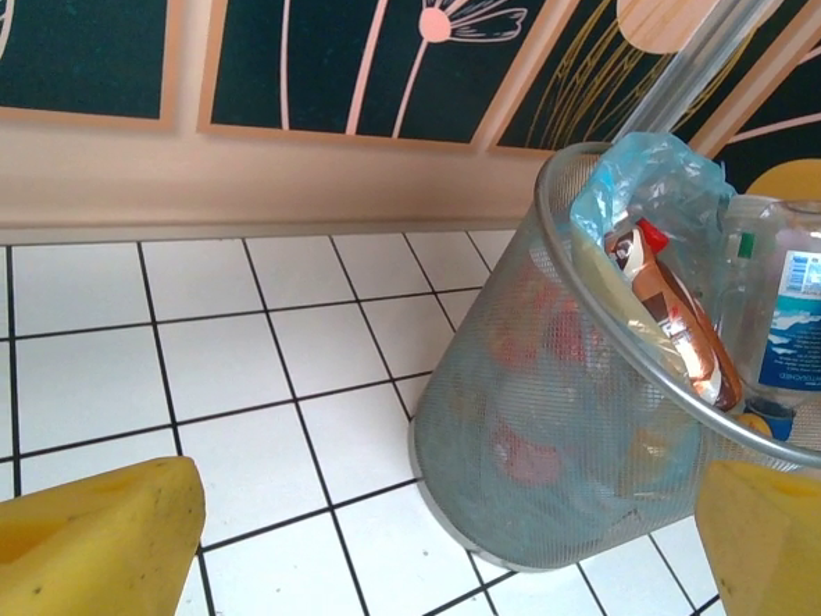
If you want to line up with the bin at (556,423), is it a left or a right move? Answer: Right.
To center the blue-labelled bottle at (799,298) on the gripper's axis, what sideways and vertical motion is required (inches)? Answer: Right 8.4 inches, down 3.2 inches.
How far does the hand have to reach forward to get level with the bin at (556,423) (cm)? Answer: About 19.8 centimetres.
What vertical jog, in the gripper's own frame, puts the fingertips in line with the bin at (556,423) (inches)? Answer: Down 6.1 inches.
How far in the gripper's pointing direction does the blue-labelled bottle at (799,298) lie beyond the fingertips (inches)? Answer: About 8.8 inches.
